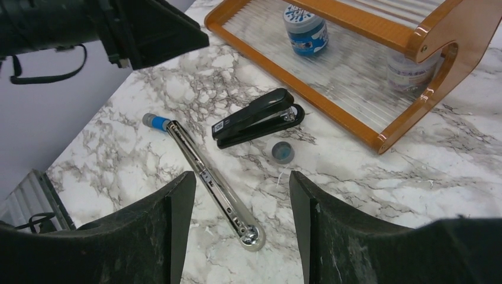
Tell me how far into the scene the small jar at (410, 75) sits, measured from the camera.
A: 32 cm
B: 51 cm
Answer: A: 32 cm
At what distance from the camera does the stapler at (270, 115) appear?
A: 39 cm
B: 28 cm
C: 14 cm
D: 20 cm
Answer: A: 39 cm
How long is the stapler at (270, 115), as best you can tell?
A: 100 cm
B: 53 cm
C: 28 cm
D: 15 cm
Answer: D: 15 cm
